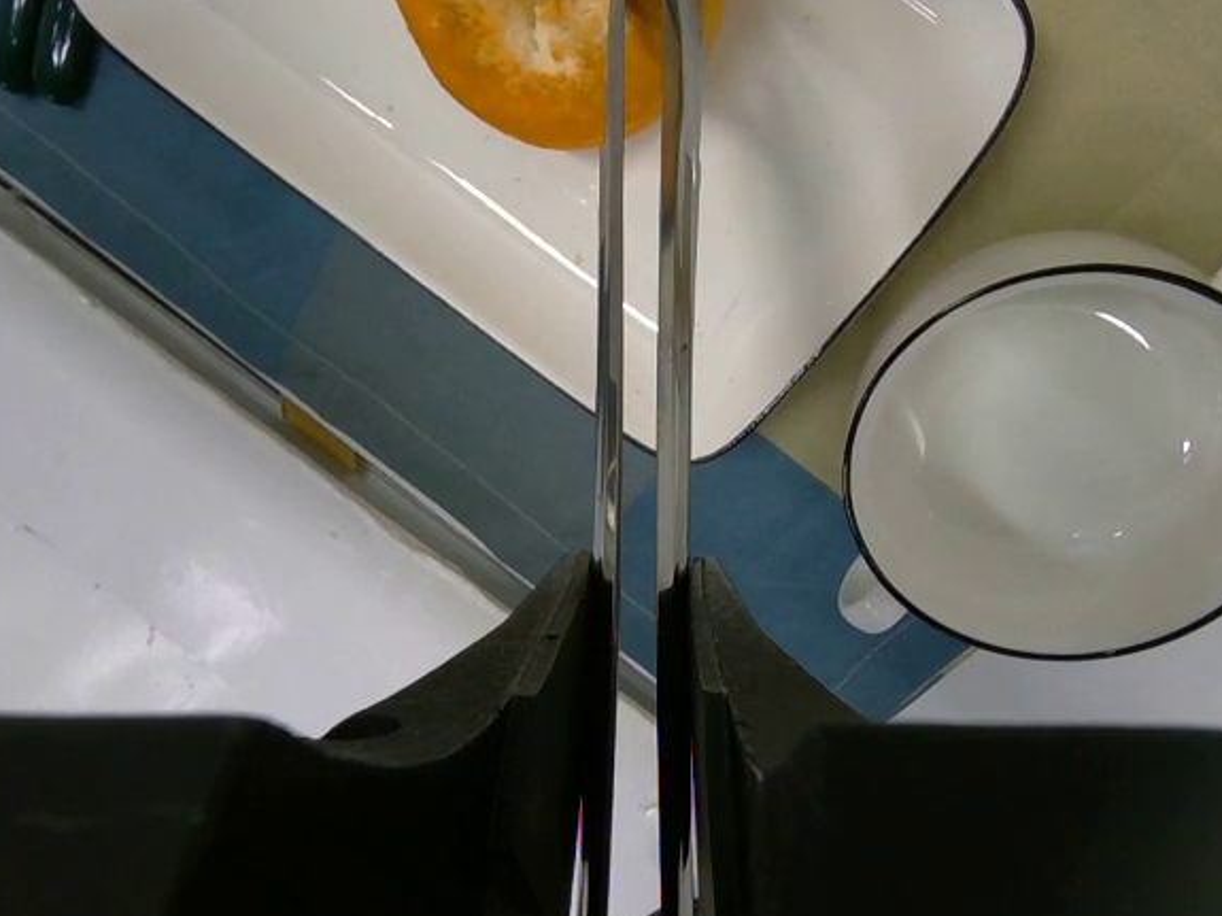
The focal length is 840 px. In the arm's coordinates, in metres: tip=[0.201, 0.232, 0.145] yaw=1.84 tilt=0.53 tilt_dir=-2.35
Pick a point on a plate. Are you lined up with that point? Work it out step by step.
Plate: at (866, 79)
Going straight down, the gripper lands at: (758, 390)
Offset right in the picture ~ 0.023 m
Offset up in the picture ~ 0.082 m
Picture right, in the arm's axes = (cos(yaw), sin(yaw)) = (cos(1.84), sin(1.84)) = (-0.266, 0.964)
Picture up, in the arm's axes = (-sin(yaw), cos(yaw)) = (-0.964, -0.266)
Move = offset right * picture right + offset up * picture up = 0.023 * (-0.266, 0.964) + 0.082 * (-0.964, -0.266) = (-0.085, 0.000) m
New position = tip + move = (0.201, 0.232) + (-0.085, 0.000) = (0.116, 0.232) m
Distance to move = sqrt((-0.085)**2 + 0.000**2) = 0.085 m
Lined up (within 0.02 m)? 0.085 >= 0.02, so no
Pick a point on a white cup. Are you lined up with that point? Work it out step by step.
White cup: at (1084, 449)
Going straight down, the gripper lands at: (758, 390)
Offset right in the picture ~ 0.093 m
Offset up in the picture ~ -0.014 m
Picture right, in the arm's axes = (cos(yaw), sin(yaw)) = (cos(1.84), sin(1.84)) = (-0.266, 0.964)
Picture up, in the arm's axes = (-sin(yaw), cos(yaw)) = (-0.964, -0.266)
Move = offset right * picture right + offset up * picture up = 0.093 * (-0.266, 0.964) + (-0.014) * (-0.964, -0.266) = (-0.011, 0.093) m
New position = tip + move = (0.201, 0.232) + (-0.011, 0.093) = (0.190, 0.325) m
Distance to move = sqrt((-0.011)**2 + 0.093**2) = 0.094 m
Lined up (within 0.02 m)? 0.094 >= 0.02, so no
